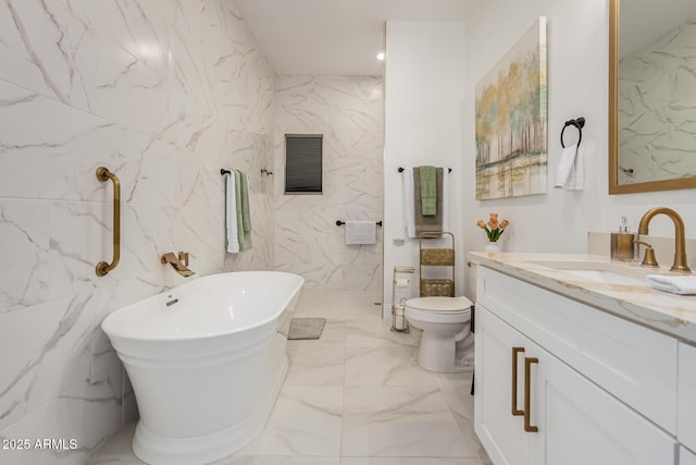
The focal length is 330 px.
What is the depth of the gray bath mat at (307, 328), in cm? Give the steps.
Opposite edges: (289, 328), (324, 328)
Actual size ≈ 32.1 cm
Size in pixels = 324 - 289 = 35 px
Depth = focal length · actual size / size in pixels = 330 · 32.1 / 35 = 302.7 cm
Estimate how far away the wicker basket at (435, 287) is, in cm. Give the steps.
Opposite edges: (419, 287), (454, 287)
Actual size ≈ 31.1 cm
Size in pixels = 454 - 419 = 35 px
Depth = focal length · actual size / size in pixels = 330 · 31.1 / 35 = 293.2 cm
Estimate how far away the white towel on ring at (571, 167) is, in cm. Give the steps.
Opposite edges: (572, 145), (569, 190)
Actual size ≈ 21.6 cm
Size in pixels = √((572 - 569)² + (190 - 145)²) = 45 px
Depth = focal length · actual size / size in pixels = 330 · 21.6 / 45 = 158.4 cm
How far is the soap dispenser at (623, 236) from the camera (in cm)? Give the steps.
Opposite edges: (623, 216), (623, 261)
Actual size ≈ 16.9 cm
Size in pixels = 261 - 216 = 45 px
Depth = focal length · actual size / size in pixels = 330 · 16.9 / 45 = 123.9 cm
